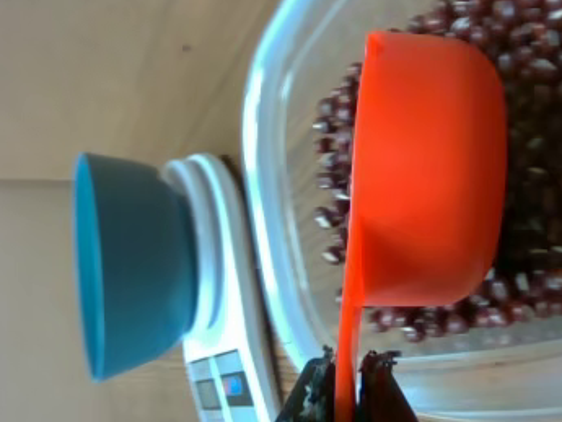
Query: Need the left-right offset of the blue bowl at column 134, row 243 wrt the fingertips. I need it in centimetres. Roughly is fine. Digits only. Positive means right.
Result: -14
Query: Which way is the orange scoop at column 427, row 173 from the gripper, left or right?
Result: right
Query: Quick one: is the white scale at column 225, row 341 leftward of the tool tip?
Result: Yep.
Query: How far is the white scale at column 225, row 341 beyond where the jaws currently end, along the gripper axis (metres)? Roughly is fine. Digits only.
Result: 0.22
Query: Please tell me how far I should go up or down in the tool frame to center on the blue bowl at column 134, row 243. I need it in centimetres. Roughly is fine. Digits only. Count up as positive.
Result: -9
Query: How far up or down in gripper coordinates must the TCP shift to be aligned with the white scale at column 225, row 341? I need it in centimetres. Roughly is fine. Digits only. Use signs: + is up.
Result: -18
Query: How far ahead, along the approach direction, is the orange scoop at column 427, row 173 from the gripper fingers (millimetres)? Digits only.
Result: 18
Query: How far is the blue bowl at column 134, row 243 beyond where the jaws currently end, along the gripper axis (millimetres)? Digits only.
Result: 214
